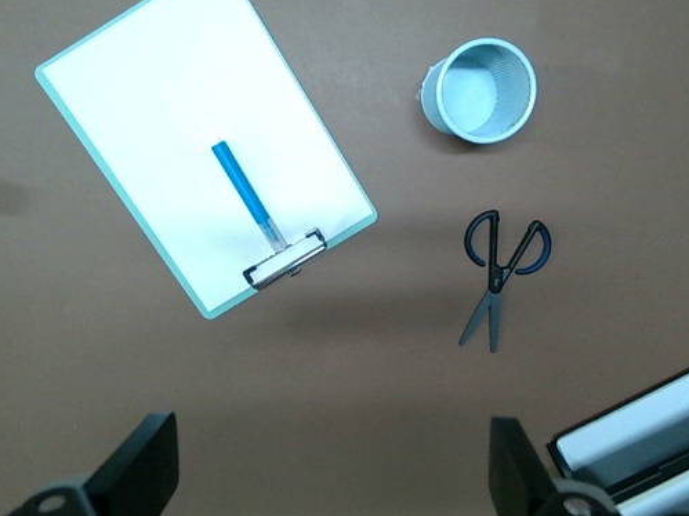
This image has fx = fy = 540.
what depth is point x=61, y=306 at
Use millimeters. 597 mm, roughly.
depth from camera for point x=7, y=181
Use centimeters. About 56.7 cm.
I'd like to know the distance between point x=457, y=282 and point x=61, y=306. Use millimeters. The distance is about 435 mm.
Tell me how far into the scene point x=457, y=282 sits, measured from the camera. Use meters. 0.596 m.
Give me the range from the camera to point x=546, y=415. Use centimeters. Maybe 63.2 cm.
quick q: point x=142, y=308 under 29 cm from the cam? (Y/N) N
